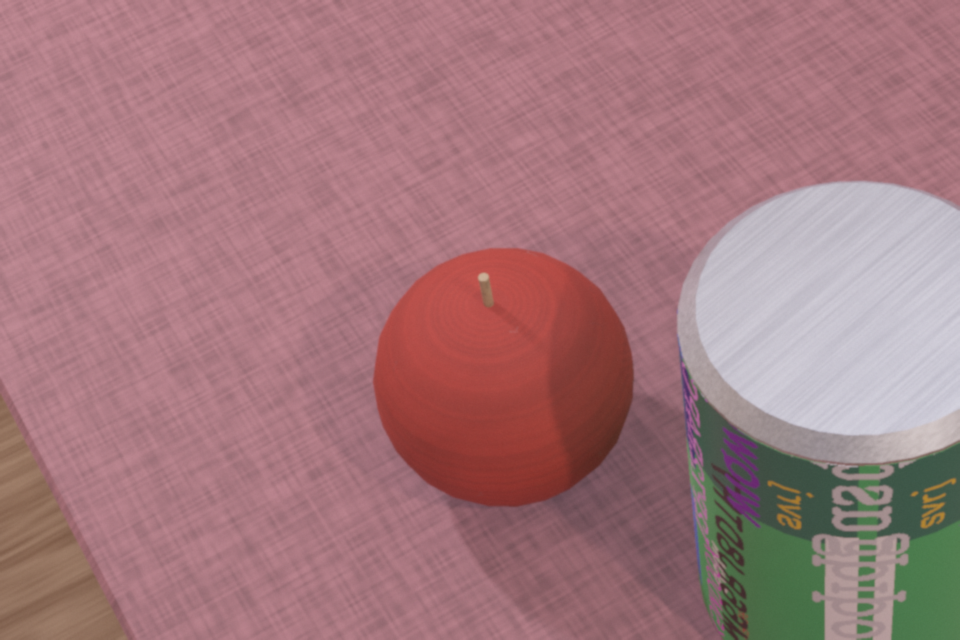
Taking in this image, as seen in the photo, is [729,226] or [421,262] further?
[421,262]

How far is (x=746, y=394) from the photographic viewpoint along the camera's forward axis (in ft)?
1.372

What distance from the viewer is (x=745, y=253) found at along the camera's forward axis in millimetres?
440

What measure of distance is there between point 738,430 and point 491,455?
9.6 cm

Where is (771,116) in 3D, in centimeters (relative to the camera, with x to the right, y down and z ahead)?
(8.6, -6.0, 61.2)

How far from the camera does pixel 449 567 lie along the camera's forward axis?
0.531 meters

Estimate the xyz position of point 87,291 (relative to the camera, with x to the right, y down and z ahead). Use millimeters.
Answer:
(-114, -8, 604)

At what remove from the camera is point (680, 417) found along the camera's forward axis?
1.806 feet

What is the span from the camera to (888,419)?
41.0 centimetres

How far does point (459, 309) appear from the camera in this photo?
505 mm

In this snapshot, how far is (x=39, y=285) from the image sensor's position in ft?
1.995

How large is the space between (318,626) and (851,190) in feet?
0.585

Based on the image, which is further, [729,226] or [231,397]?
[231,397]

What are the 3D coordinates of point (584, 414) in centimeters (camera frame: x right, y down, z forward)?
(2.5, 2.3, 50.3)

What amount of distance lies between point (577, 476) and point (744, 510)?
7.9cm

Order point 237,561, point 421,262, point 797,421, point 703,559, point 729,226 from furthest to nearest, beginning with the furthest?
point 421,262 → point 237,561 → point 703,559 → point 729,226 → point 797,421

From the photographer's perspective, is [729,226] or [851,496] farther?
[729,226]

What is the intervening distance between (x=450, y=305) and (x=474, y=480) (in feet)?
0.141

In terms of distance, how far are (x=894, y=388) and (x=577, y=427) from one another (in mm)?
107

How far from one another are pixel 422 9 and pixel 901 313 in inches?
10.76

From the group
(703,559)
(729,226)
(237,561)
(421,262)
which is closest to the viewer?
(729,226)

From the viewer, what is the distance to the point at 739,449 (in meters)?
0.425

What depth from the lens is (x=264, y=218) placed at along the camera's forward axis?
24.13 inches
